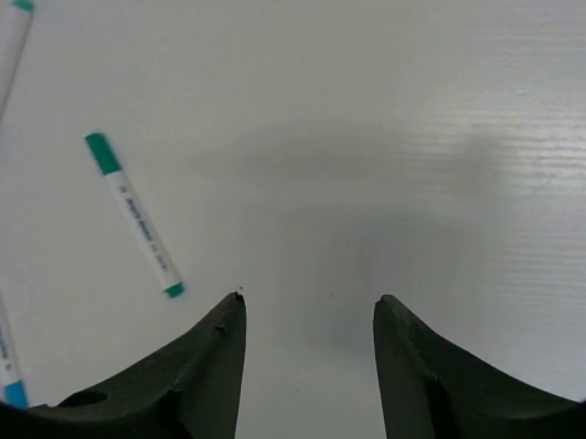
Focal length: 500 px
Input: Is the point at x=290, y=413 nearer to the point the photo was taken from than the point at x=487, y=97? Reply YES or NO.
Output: NO
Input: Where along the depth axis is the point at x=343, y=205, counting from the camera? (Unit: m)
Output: 0.290
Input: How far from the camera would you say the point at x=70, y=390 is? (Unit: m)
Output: 0.378
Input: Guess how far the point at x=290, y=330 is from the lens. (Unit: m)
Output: 0.311
